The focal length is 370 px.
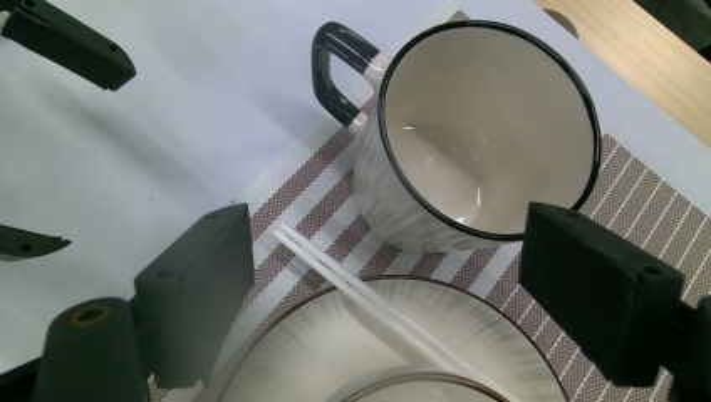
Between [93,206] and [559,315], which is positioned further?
[93,206]

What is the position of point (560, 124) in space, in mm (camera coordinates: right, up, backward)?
(89, 33, -156)

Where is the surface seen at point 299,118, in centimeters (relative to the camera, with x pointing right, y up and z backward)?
(-3.5, 5.2, -23.1)

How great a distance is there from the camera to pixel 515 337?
0.617 ft

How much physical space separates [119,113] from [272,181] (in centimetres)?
10.1

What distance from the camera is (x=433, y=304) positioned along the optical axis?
7.61 inches

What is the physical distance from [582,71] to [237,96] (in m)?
0.245

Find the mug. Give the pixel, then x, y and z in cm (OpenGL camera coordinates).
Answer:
(488, 126), at (7.4, 4.1, -20.1)

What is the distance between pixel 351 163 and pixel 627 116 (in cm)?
20.6

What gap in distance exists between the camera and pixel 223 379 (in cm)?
19.4

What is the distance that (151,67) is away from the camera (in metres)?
0.227

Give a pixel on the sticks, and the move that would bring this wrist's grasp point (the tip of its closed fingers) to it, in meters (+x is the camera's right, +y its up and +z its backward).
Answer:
(369, 302), offset (-0.002, -0.043, -0.063)

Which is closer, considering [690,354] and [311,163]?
[690,354]

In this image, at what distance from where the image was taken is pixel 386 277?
0.184 m

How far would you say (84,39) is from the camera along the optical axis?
0.144 m

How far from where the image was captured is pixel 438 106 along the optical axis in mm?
210

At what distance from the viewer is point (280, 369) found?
0.186 m

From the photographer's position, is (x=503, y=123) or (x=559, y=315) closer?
(x=559, y=315)

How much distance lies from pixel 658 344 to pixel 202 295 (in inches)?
3.33
